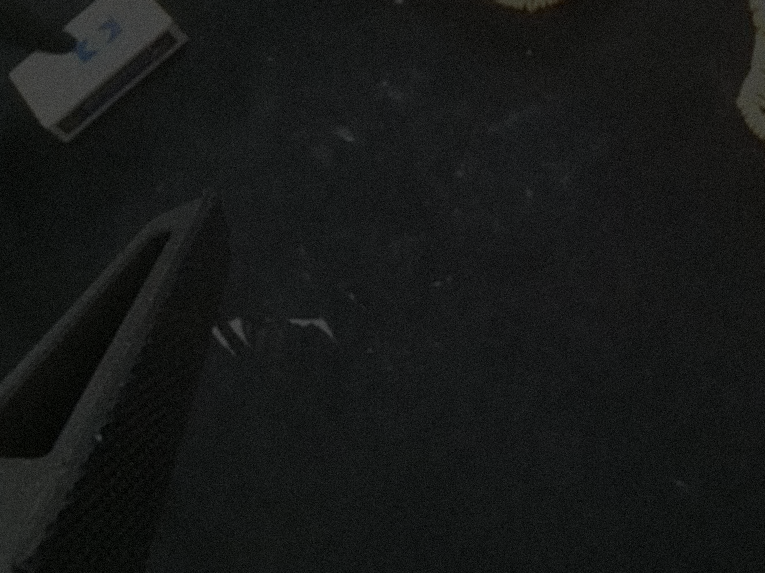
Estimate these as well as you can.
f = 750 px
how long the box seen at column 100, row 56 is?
Approximately 0.099 meters.

